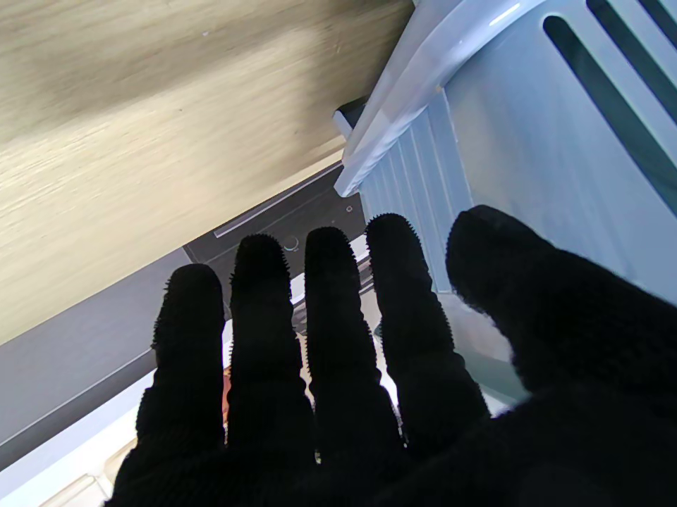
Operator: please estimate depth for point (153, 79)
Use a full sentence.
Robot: Point (153, 79) appears at a camera distance of 6.6 inches.
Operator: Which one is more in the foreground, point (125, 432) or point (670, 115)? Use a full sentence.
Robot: Comparing point (125, 432) and point (670, 115), the smaller distance from the camera belongs to point (670, 115).
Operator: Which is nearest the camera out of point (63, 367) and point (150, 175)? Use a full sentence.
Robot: Of point (150, 175) and point (63, 367), the one nearer the lens is point (150, 175).
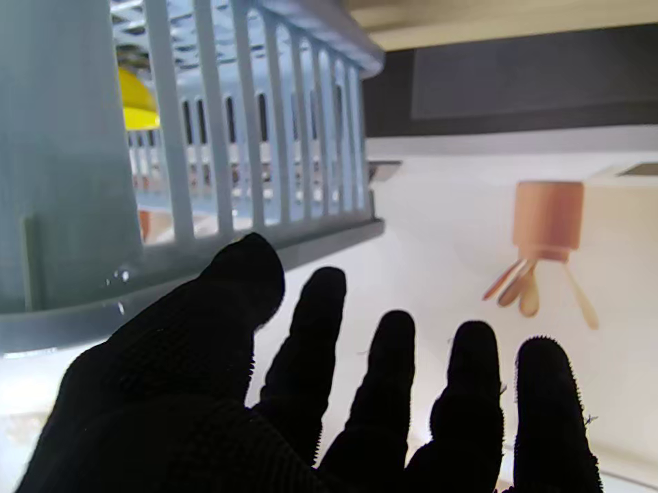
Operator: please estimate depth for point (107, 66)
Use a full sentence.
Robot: Point (107, 66) appears at a camera distance of 4.8 inches.
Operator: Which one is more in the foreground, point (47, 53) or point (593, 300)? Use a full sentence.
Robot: Comparing point (47, 53) and point (593, 300), the smaller distance from the camera belongs to point (47, 53).
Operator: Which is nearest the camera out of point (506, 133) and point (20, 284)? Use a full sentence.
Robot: Of point (20, 284) and point (506, 133), the one nearer the lens is point (20, 284).
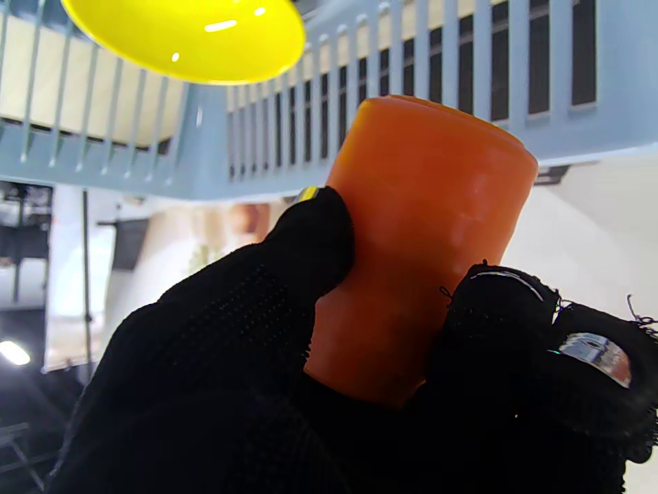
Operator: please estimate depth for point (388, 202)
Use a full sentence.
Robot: Point (388, 202) appears at a camera distance of 4.2 inches.
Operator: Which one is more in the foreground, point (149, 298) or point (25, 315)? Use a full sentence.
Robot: Comparing point (149, 298) and point (25, 315), the smaller distance from the camera belongs to point (149, 298).
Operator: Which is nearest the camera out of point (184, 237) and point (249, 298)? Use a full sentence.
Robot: Of point (249, 298) and point (184, 237), the one nearer the lens is point (249, 298).
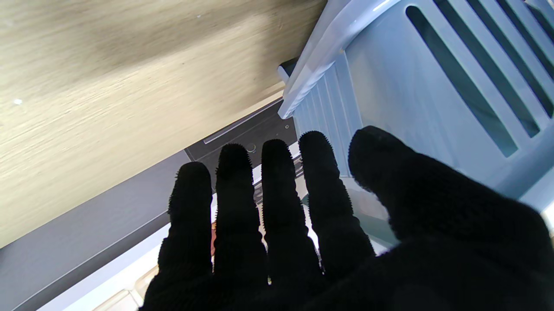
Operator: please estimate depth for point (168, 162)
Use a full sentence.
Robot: Point (168, 162) appears at a camera distance of 20.1 inches.
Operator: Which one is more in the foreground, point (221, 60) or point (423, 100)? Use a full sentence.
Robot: Comparing point (221, 60) and point (423, 100), the smaller distance from the camera belongs to point (423, 100).
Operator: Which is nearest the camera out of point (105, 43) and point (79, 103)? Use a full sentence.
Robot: Of point (79, 103) and point (105, 43), the one nearer the lens is point (105, 43).
